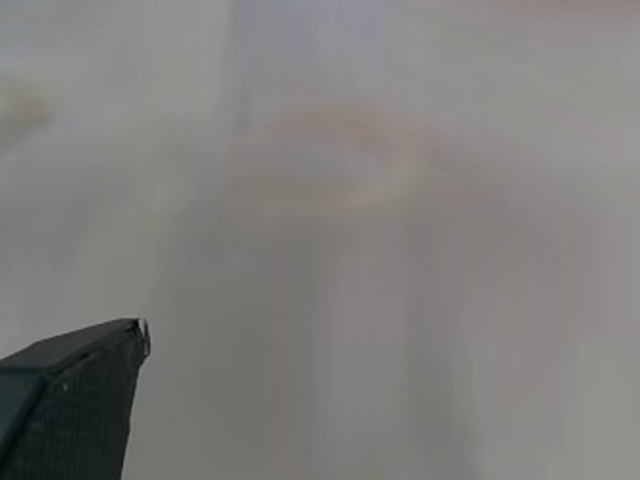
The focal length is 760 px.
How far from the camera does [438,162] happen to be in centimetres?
33.1

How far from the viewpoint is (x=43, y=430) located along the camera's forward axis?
0.230ft

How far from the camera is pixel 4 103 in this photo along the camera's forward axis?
1.236ft

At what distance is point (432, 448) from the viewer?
0.673 ft

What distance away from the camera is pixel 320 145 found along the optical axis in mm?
344

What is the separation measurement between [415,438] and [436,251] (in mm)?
90

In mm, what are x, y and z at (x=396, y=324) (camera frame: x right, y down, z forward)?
(25, 28, 248)

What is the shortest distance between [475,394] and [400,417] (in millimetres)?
24

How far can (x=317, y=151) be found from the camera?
341 millimetres

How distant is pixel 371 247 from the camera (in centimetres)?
28.3

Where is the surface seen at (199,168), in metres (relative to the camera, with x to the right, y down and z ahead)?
(-0.051, -0.030, 0.330)

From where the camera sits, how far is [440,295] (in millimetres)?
259

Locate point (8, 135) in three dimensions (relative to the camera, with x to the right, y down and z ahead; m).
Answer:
(-0.139, -0.046, 0.353)

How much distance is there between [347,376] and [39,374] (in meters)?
0.161

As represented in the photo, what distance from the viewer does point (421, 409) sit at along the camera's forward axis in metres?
0.217
